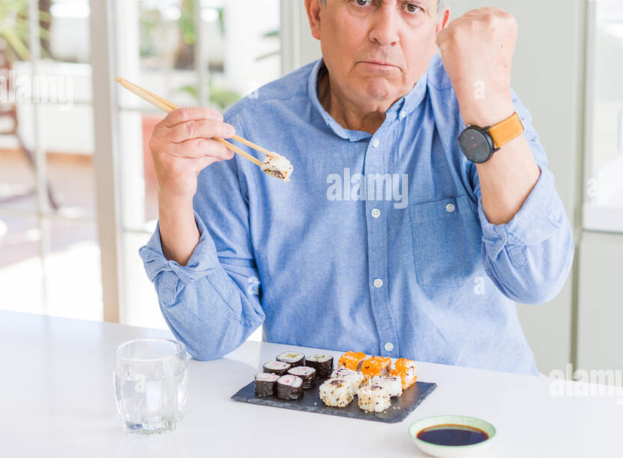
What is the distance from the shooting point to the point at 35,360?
154 cm

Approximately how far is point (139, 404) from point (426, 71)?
79cm

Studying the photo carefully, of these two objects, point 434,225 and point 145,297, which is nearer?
point 434,225

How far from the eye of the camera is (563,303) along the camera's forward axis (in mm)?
2566

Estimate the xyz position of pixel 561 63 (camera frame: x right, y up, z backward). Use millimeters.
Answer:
(638, 423, -2495)

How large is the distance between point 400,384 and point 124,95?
2.26 meters

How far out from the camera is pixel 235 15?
3172 millimetres

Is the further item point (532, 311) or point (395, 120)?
point (532, 311)

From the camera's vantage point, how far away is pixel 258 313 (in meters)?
1.66

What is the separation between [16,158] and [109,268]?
3.95ft

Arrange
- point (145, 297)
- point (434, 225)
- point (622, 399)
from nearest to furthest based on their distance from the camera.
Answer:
point (622, 399) < point (434, 225) < point (145, 297)

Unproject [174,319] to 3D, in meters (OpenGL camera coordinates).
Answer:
(-0.21, -0.14, -1.53)

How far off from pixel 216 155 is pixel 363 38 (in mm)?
341

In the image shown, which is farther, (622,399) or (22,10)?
(22,10)

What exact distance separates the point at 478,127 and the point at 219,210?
495 mm

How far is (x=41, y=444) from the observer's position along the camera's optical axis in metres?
1.24

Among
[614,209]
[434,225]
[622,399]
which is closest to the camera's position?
[622,399]

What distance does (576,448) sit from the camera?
46.6 inches

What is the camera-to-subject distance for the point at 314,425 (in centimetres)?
127

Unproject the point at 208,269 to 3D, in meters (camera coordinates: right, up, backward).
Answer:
(-0.16, -0.06, -1.55)

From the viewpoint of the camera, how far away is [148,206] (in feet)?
15.1

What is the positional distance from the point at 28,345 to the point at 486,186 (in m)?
0.77

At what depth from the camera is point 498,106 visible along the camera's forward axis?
143 cm
